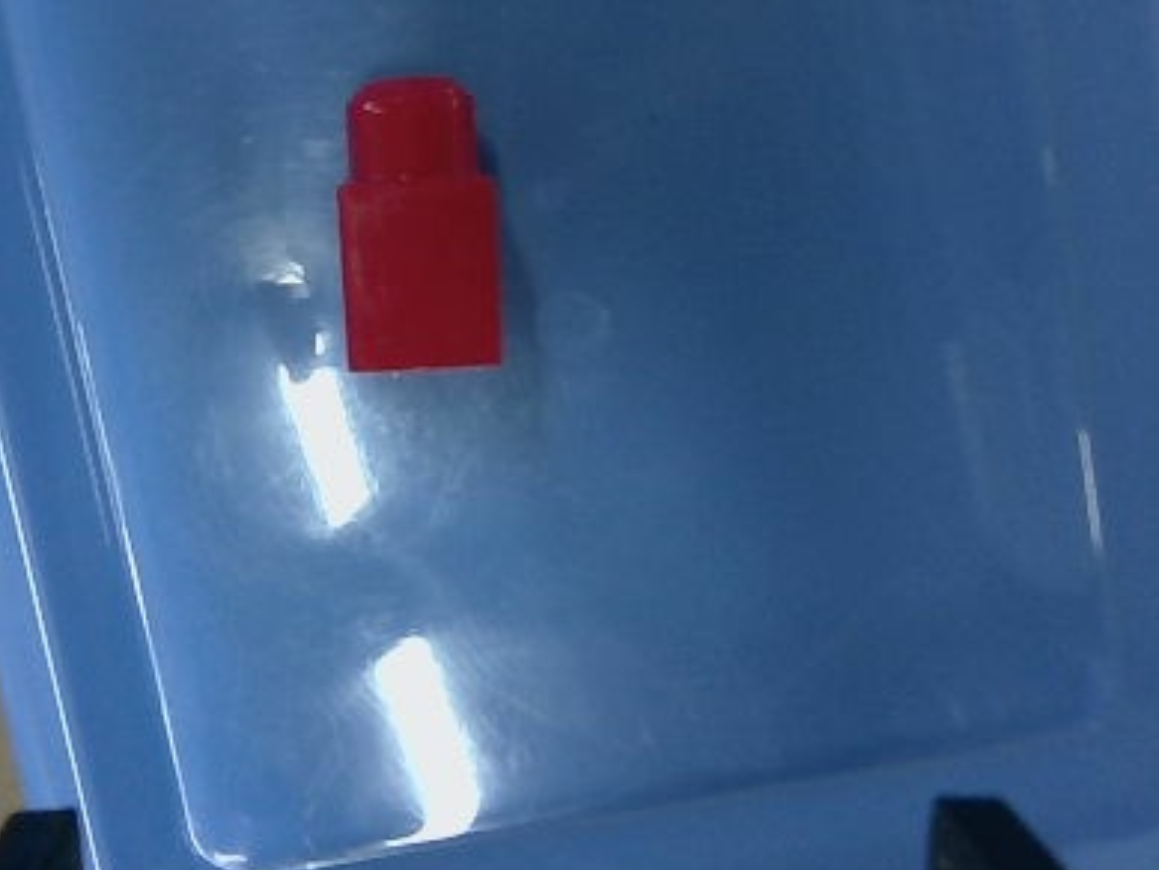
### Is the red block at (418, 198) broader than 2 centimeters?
yes

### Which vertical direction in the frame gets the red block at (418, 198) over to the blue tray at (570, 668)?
down

